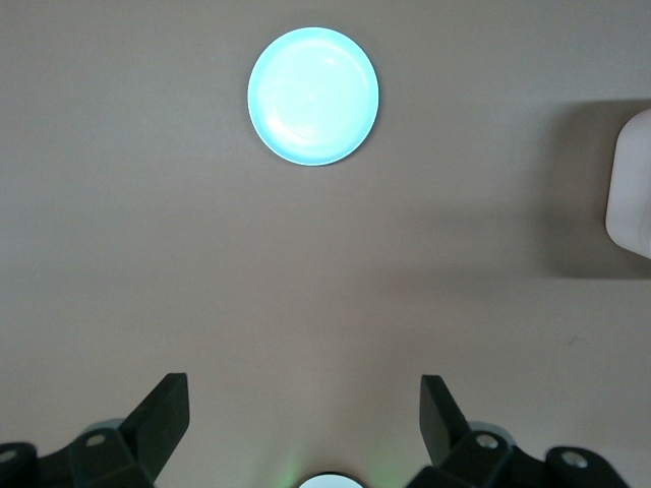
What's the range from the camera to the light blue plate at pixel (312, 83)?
558mm.
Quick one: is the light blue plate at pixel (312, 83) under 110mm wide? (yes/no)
No.
